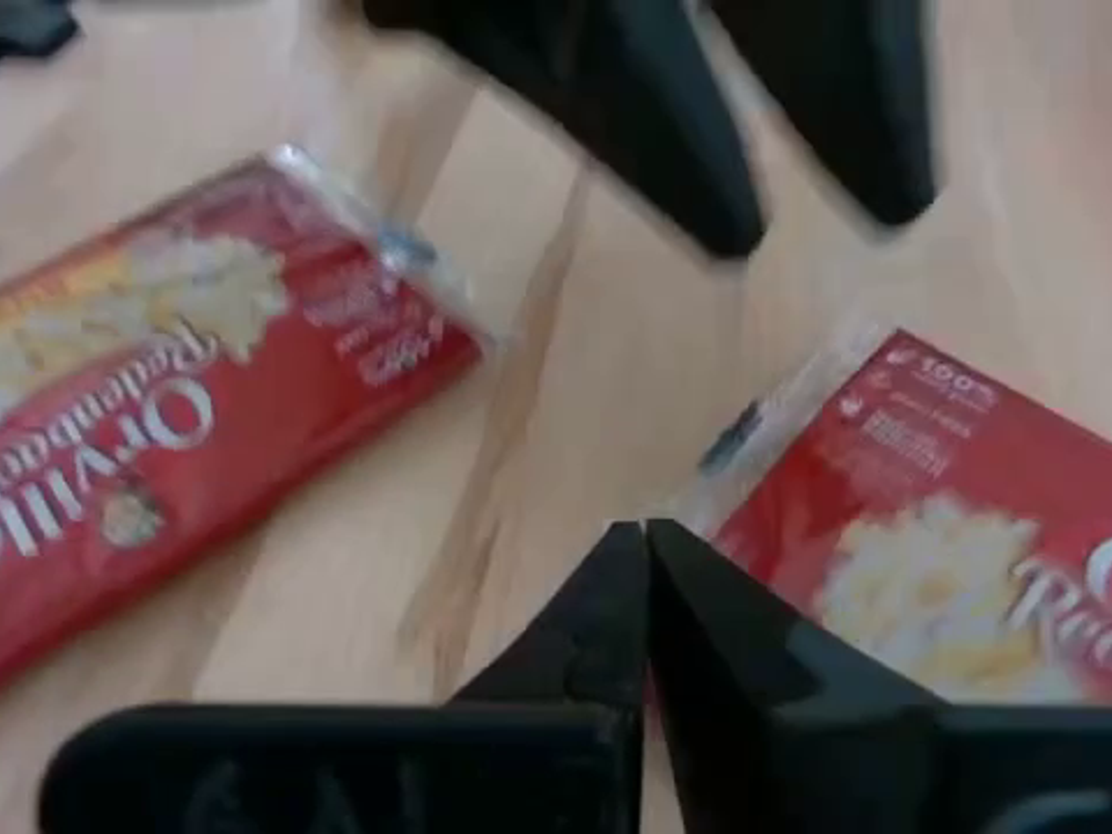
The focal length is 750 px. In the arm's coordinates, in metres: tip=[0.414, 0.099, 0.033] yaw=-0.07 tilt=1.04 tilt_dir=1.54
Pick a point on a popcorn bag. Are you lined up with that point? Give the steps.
Popcorn bag: at (86, 420)
Going straight down, the gripper lands at: (639, 640)
Error right in the picture ≈ -0.112 m
Error up in the picture ≈ 0.043 m
Picture right, in the arm's axes = (cos(yaw), sin(yaw)) = (cos(-0.07), sin(-0.07)) = (0.998, -0.070)
Picture up, in the arm's axes = (-sin(yaw), cos(yaw)) = (0.070, 0.998)
Move = error right × picture right + error up × picture up = -0.112 × (0.998, -0.070) + 0.043 × (0.070, 0.998) = (-0.109, 0.051) m
Target = tip + move = (0.414, 0.099) + (-0.109, 0.051) = (0.305, 0.150) m
Distance to move = √((-0.109)² + 0.051²) = 0.120 m
Lined up (within 0.02 m)? 0.120 ≥ 0.02, so no
